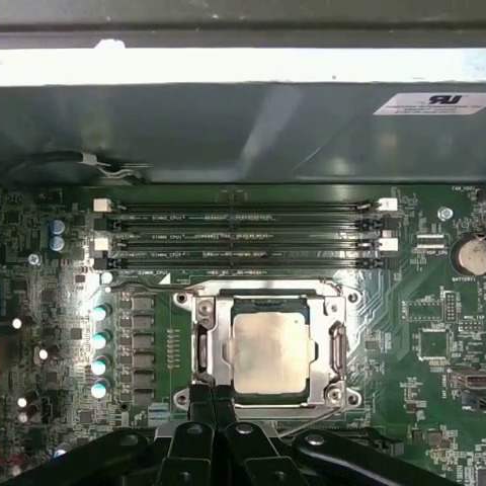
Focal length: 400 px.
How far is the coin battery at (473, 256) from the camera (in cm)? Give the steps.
Real span ≈ 2.3 cm
Edge pixels: (473, 233), (473, 275)
Span in the image = 275 − 233 = 42 px
Distance = focal length × real span ÷ span in the image = 400 × 2.3 ÷ 42 = 21.9 cm
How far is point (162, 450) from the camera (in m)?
0.107
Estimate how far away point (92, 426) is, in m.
0.221
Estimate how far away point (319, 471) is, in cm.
10.2
